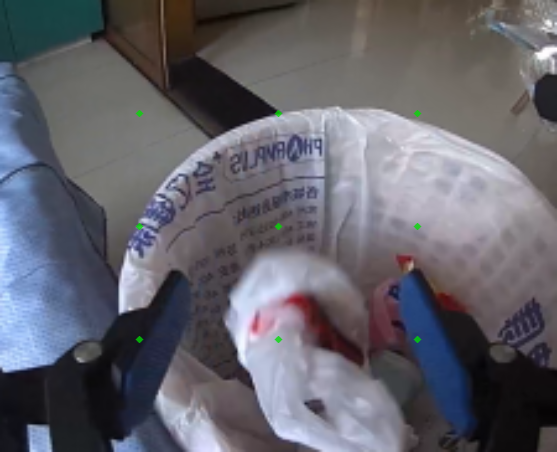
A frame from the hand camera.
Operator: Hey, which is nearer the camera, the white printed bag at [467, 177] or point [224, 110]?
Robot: white printed bag at [467, 177]
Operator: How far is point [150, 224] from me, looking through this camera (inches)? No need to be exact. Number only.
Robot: 7
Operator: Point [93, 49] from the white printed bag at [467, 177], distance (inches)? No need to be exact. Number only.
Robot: 64
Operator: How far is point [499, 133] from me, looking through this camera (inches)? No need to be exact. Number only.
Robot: 46
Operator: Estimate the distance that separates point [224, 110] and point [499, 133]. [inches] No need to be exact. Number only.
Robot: 37
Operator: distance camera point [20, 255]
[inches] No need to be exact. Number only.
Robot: 6
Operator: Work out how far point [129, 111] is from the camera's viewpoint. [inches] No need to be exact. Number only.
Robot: 43
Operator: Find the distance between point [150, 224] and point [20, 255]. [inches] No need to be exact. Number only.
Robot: 3
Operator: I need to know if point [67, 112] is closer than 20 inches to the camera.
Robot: no
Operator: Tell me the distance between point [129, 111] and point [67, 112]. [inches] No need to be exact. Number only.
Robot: 9
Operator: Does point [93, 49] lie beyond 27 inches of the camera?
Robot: yes
